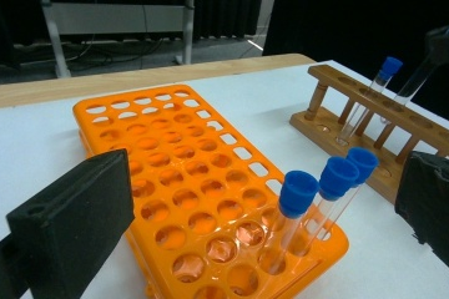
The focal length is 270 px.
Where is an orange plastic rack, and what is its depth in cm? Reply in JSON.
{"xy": [207, 182], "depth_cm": 20.8}
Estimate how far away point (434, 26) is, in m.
0.895
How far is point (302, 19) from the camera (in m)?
1.413
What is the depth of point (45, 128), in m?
0.291
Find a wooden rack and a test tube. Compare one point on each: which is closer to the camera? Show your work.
Wooden rack: pixel (316, 121), depth: about 37.3 cm
Test tube: pixel (299, 189), depth: about 12.3 cm
Depths: 12.3 < 37.3
Closer to the camera: test tube
